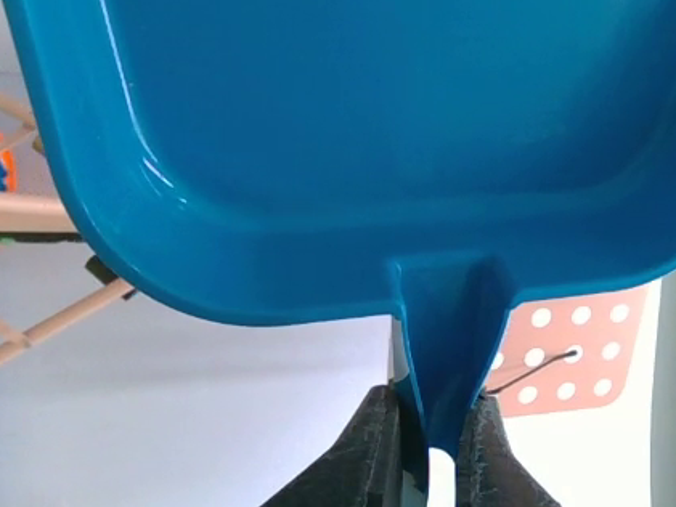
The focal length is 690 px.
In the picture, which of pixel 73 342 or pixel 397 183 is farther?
pixel 73 342

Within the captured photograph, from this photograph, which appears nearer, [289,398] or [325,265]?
[325,265]

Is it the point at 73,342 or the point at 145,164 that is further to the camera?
the point at 73,342

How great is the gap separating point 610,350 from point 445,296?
1.988ft

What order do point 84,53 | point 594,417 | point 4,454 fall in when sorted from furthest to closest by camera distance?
point 594,417
point 4,454
point 84,53

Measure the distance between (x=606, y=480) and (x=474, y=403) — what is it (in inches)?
39.35

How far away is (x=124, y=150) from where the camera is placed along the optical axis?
123 millimetres

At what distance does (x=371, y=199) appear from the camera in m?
0.13

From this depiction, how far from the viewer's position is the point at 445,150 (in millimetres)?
131

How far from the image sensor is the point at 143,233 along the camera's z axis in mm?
119

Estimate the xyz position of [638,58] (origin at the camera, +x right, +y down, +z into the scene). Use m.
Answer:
(0.057, -0.037, 0.125)

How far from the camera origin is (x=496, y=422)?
0.12 m

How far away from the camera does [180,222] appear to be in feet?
0.42

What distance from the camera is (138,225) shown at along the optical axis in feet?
0.39

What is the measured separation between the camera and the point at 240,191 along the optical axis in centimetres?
13.3

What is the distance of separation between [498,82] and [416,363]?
0.176 ft

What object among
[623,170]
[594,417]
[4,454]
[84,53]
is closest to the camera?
[84,53]

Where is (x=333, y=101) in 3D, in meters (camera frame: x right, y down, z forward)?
(0.000, -0.027, 0.127)

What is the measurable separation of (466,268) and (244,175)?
0.144 ft

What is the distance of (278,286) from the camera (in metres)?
0.12

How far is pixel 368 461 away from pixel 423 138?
61mm

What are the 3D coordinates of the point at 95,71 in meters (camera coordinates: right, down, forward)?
(-0.036, -0.027, 0.115)

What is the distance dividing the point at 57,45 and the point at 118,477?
88.2cm
